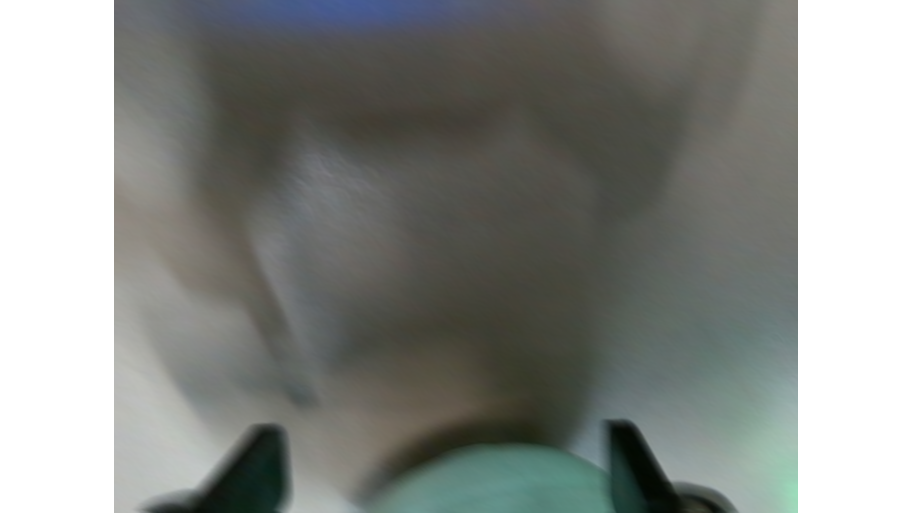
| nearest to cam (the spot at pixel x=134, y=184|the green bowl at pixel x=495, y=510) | the spot at pixel x=134, y=184 |
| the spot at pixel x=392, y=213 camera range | 134 mm |
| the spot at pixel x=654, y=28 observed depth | 113 mm |
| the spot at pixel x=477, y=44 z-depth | 109 mm |
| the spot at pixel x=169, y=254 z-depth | 131 mm |
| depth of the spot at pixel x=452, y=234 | 142 mm |
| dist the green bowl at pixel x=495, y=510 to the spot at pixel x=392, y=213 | 100 mm |
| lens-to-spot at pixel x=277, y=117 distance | 113 mm |
